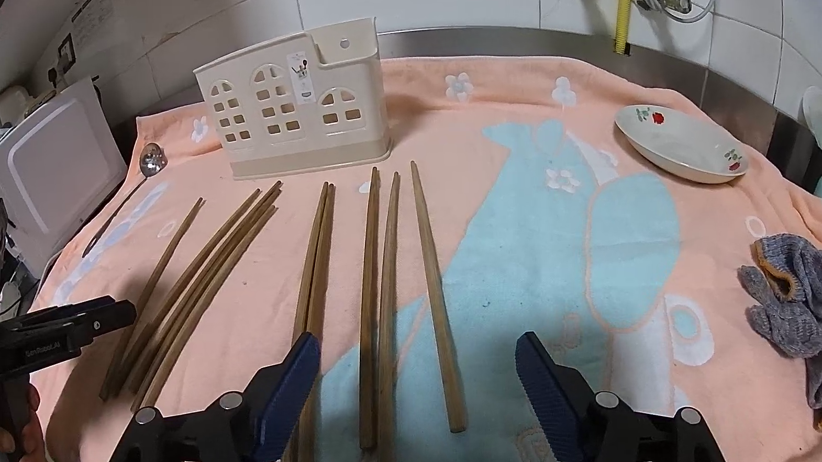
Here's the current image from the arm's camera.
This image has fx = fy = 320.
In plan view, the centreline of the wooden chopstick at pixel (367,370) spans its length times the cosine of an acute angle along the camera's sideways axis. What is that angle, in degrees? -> 88°
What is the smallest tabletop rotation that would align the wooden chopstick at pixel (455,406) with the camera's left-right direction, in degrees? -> 85°
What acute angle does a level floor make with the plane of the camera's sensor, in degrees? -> 50°
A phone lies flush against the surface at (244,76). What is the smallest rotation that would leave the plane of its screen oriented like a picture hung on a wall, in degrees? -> 2°
